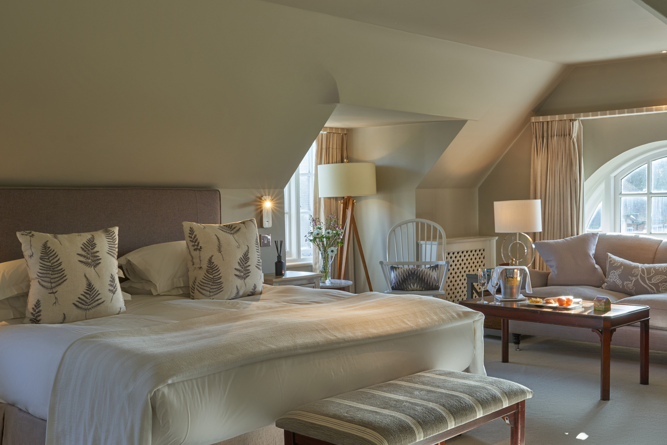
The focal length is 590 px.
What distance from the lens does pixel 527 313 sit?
3814mm

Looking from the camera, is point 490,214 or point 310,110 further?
point 490,214

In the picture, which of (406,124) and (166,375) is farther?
(406,124)

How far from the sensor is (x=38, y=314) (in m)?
2.76

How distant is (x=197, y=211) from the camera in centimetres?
430

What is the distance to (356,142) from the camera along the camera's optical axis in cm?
646

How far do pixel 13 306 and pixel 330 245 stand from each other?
295 cm

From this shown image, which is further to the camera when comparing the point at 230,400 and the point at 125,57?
the point at 125,57

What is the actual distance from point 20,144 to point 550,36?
3788 millimetres

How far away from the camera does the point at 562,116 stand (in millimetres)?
6027

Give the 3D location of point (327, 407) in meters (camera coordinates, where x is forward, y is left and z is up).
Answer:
(2.09, 0.02, -0.66)

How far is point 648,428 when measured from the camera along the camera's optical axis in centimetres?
303

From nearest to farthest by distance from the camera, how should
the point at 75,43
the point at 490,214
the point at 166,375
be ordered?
the point at 166,375
the point at 75,43
the point at 490,214

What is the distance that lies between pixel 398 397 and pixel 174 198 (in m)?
2.56

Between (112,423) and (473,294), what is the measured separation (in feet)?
12.7

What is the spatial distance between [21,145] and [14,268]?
839 mm

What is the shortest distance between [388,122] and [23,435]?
441 cm

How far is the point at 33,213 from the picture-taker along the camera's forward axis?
3.47 meters

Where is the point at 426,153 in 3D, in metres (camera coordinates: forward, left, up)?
(5.91, -0.93, 0.69)

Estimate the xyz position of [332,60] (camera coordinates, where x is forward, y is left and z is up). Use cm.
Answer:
(412, 1, 114)

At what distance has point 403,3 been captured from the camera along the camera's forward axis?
3592 millimetres

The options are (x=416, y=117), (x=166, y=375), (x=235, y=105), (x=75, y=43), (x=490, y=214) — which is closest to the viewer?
(x=166, y=375)

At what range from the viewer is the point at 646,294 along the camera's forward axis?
14.6 feet
